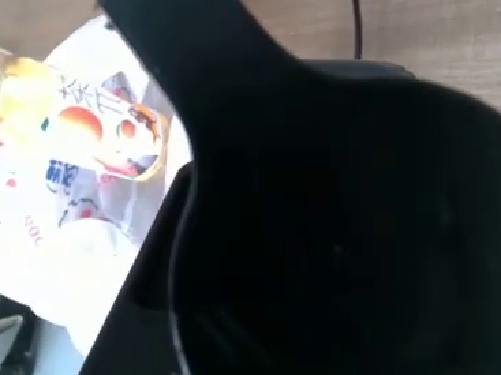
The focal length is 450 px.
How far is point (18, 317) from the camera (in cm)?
167.6
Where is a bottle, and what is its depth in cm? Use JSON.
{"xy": [58, 116], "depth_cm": 33.6}
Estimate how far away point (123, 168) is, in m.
0.402
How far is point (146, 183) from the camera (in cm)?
43.3
